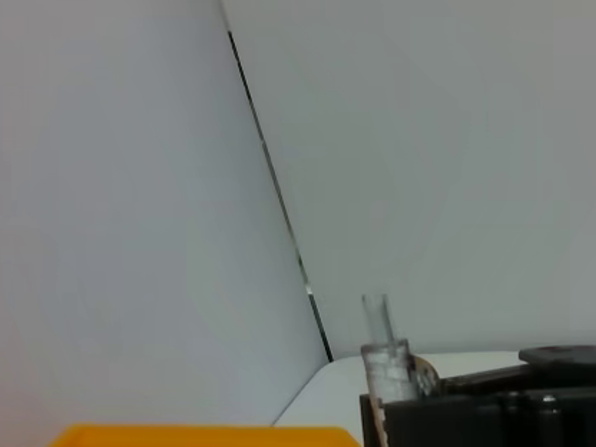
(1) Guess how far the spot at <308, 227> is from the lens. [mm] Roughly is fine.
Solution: 708mm
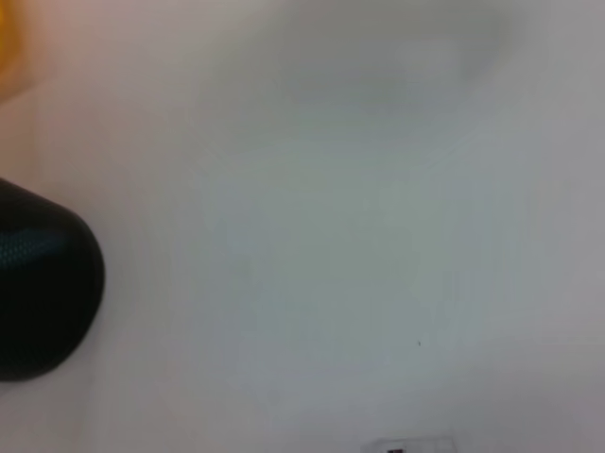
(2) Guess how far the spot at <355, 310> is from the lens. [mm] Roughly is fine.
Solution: 213mm
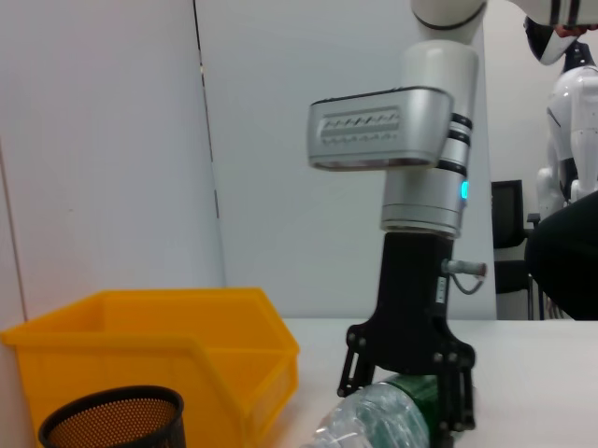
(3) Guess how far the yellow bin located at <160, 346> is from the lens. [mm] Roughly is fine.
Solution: 426mm
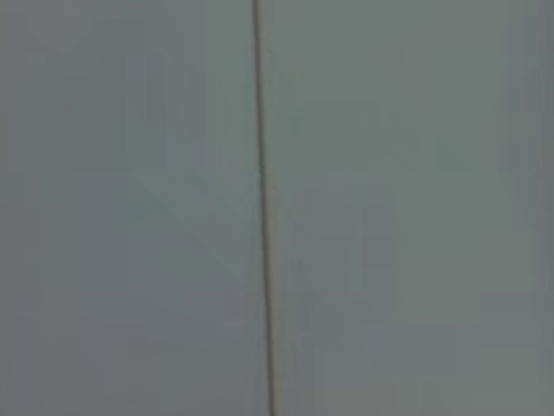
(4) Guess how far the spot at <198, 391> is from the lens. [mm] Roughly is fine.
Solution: 503mm
